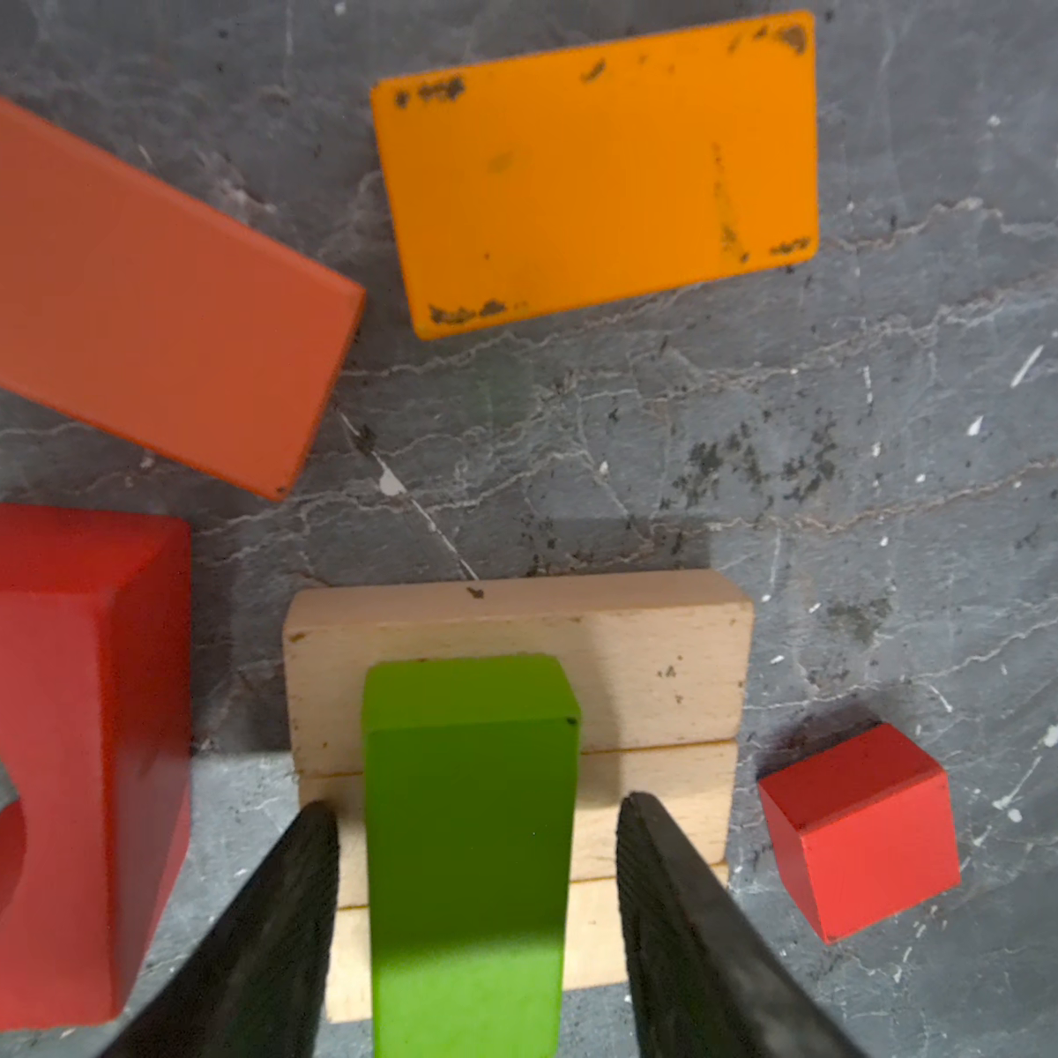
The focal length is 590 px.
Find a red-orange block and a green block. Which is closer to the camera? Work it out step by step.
Red-orange block: pixel (858, 809), depth ~ 11.1 cm
Green block: pixel (470, 725), depth ~ 8.1 cm
Compare the depths: 8.1 < 11.1
Answer: green block
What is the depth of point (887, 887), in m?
0.117
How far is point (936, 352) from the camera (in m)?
0.105
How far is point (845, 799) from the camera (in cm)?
11.3
